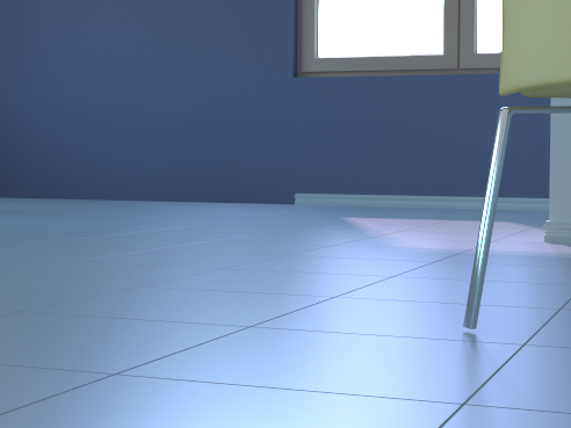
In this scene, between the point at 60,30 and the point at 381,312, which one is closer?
the point at 381,312

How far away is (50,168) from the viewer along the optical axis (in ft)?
21.0

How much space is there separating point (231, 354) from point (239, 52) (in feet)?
15.6

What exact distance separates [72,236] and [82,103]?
3.18 meters

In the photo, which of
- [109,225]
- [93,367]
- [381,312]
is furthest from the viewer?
[109,225]

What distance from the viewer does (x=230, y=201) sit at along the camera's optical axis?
594cm

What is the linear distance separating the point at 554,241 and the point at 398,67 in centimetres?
265

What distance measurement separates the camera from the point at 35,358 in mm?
1234

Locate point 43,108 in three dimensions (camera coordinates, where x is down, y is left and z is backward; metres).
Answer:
(-0.65, 1.48, -6.40)

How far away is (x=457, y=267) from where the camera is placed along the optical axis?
231 centimetres

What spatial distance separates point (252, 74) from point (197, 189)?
2.43 ft

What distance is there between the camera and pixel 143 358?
4.04ft

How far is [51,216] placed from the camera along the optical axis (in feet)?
14.4

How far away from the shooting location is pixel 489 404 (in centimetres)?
99

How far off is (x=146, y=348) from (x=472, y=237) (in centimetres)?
213

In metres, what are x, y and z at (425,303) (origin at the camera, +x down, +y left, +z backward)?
(0.15, -0.23, -1.71)

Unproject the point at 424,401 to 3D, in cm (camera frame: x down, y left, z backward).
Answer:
(18, -14, -101)

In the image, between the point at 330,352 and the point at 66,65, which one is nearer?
the point at 330,352

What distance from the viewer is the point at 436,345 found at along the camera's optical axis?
1.32 meters

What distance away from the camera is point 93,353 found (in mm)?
1270

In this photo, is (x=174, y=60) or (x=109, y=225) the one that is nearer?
(x=109, y=225)

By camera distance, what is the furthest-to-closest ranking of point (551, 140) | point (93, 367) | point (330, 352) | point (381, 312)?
point (551, 140) > point (381, 312) > point (330, 352) > point (93, 367)

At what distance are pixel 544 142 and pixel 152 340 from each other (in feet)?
13.8
